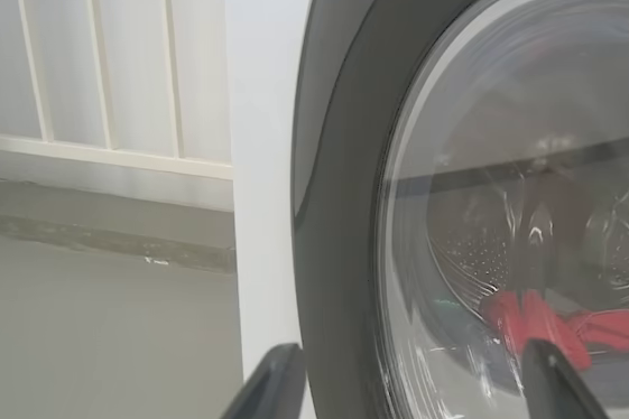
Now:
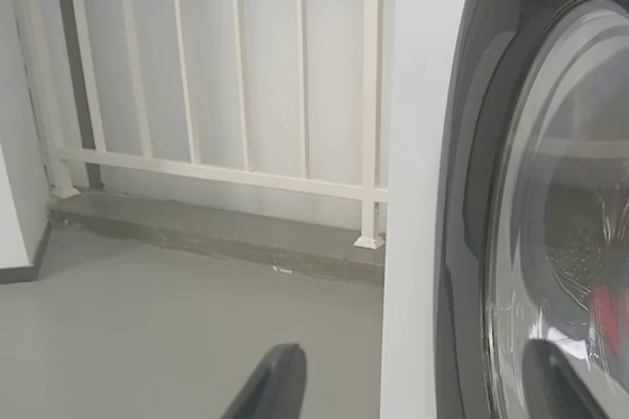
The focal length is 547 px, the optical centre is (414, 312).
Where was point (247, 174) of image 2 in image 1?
[110, 152]
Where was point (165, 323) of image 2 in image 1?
[13, 331]
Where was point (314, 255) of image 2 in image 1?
[194, 245]
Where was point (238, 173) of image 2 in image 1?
[99, 151]
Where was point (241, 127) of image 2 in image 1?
[101, 99]
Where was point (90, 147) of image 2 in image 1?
out of view
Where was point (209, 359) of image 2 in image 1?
[63, 373]
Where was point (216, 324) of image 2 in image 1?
[76, 330]
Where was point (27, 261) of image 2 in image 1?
out of view
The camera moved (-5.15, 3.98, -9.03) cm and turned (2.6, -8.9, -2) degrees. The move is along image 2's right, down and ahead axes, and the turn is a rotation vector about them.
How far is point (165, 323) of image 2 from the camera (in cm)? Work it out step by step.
Same point in image 1: (13, 331)
Lens distortion: too large to triangulate
Estimated depth ≈ 131.9 cm
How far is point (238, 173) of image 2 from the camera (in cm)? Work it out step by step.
Same point in image 1: (99, 151)
Lens distortion: too large to triangulate
Estimated depth ≈ 158.6 cm
